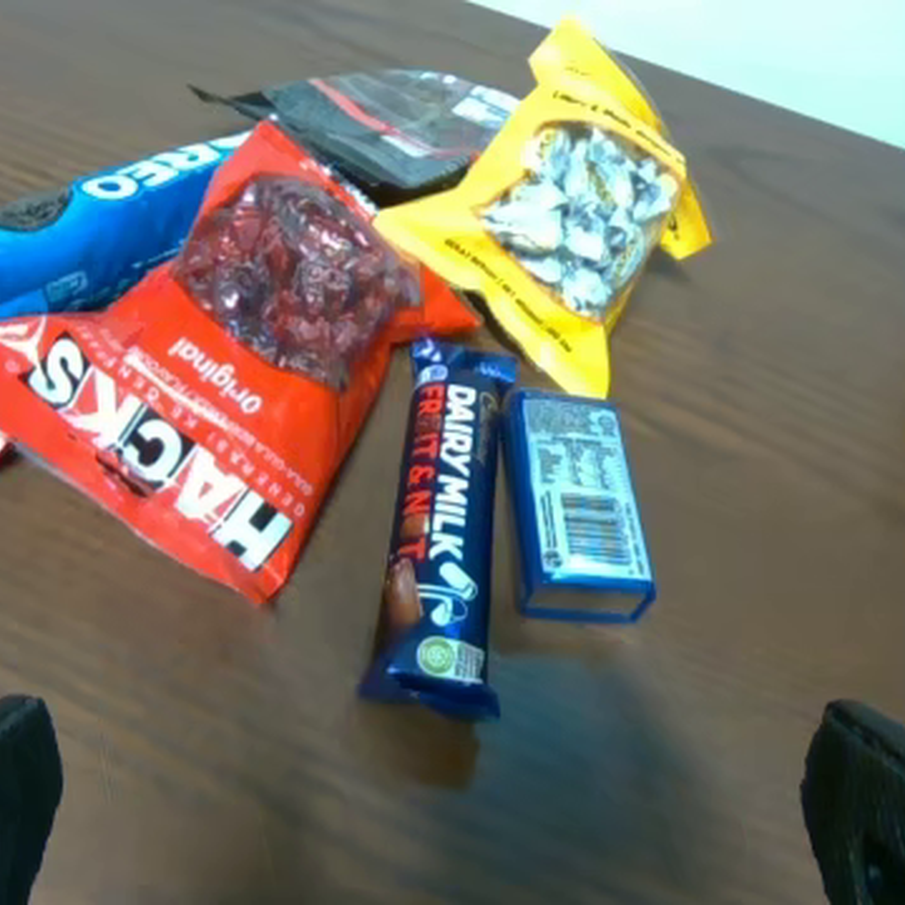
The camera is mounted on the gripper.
Input: If the image gets a direction arrow showing which way the gripper must move to reach the barcode, does it point right or left?
Output: Right
Input: Would panning the wrist camera slightly right bring the barcode nearer the image centre?
Output: Yes
